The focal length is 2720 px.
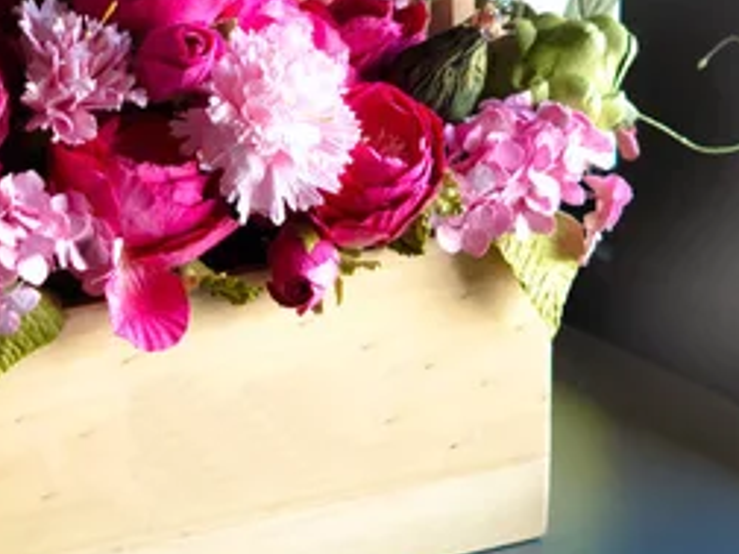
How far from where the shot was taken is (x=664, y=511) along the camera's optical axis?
4.87 feet

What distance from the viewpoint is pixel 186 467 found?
132 centimetres

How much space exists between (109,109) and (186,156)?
4 centimetres

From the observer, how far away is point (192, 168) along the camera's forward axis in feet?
4.05

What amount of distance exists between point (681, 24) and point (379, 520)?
1.31 feet

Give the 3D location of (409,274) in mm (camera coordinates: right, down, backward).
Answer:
(20, -1, -1352)

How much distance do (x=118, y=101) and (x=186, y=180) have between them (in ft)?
0.16

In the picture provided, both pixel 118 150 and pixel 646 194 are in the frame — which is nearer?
pixel 118 150

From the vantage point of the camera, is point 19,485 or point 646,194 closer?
point 19,485

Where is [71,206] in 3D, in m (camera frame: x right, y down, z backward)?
(-0.13, -0.03, -1.21)

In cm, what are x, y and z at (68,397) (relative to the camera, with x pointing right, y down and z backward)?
(-14, 6, -128)

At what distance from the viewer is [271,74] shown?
1217 mm

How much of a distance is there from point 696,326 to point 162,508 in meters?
0.45

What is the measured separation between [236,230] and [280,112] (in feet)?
0.27

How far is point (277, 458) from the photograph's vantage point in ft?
4.42

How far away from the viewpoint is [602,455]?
1.56m

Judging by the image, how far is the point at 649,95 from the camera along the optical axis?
65.0 inches

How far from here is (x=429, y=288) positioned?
1.36m

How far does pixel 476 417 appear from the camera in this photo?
140cm

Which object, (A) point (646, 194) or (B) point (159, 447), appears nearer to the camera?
(B) point (159, 447)

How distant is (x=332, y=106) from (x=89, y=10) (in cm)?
12
